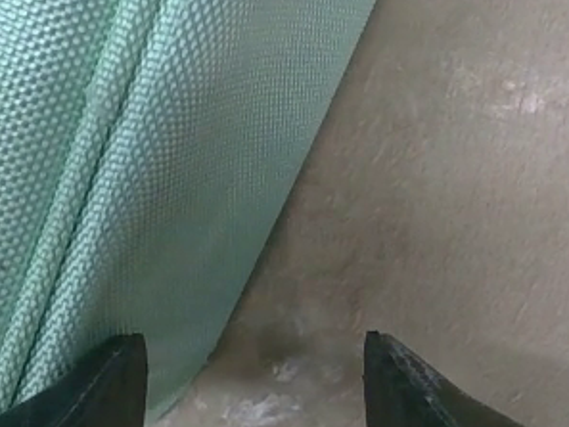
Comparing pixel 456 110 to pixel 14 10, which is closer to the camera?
pixel 14 10

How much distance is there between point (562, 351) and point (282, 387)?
72 mm

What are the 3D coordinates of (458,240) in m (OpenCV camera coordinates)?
(0.043, 0.007, 0.188)

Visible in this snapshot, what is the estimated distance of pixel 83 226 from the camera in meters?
0.119

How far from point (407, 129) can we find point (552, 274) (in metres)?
0.050

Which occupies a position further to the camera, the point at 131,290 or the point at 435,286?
the point at 435,286

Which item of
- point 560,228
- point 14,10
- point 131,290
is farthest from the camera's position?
point 560,228

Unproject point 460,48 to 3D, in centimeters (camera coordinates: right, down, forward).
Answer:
(4.2, -4.0, 18.6)

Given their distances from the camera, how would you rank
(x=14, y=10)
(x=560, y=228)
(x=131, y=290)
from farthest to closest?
(x=560, y=228) → (x=131, y=290) → (x=14, y=10)

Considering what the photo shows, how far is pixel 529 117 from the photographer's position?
0.182 meters

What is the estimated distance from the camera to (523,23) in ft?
0.598

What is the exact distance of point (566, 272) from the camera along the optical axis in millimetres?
181

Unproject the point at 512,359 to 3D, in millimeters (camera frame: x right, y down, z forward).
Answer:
(56, 36, 185)

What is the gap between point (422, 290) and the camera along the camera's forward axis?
191mm

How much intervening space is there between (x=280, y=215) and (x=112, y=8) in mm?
96

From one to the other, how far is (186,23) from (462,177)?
3.70 inches

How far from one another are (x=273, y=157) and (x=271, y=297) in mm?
47

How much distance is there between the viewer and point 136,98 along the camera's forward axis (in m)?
0.116

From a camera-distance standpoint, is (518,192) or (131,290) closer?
(131,290)

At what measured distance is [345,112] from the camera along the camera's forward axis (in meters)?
0.195

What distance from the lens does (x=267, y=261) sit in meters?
0.203

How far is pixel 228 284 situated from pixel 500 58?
86 mm

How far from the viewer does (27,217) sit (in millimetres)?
117
